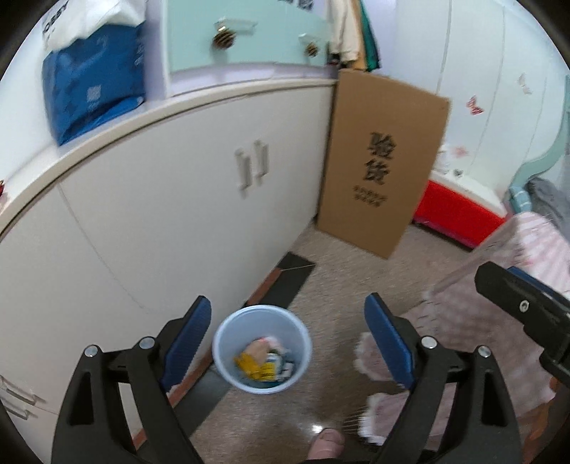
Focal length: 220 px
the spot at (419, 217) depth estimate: 1.178 meters
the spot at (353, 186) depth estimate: 0.915 meters
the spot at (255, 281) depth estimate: 0.805 meters
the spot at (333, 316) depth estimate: 0.833 meters
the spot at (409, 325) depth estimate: 0.080 meters
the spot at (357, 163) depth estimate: 0.839 meters
